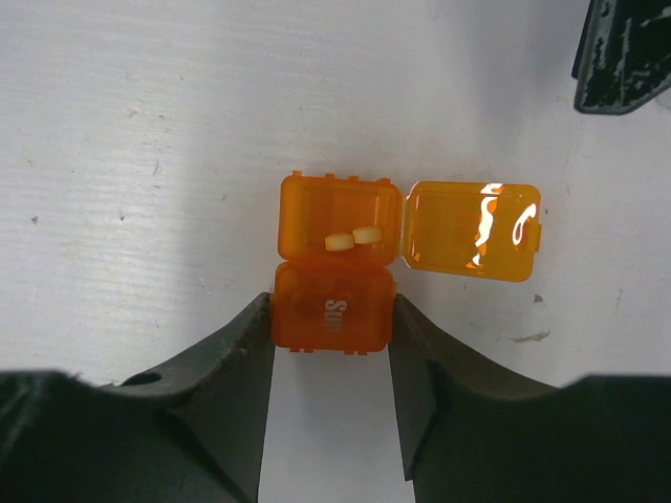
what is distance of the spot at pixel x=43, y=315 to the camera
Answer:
Around 14.4 centimetres
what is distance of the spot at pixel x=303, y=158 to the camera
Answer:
Around 14.8 centimetres
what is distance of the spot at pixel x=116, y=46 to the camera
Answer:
Around 13.7 centimetres
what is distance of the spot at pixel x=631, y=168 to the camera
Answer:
Around 16.3 centimetres
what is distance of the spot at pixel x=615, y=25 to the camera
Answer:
Around 8.8 centimetres
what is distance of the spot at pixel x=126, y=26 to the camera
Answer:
Around 13.7 centimetres
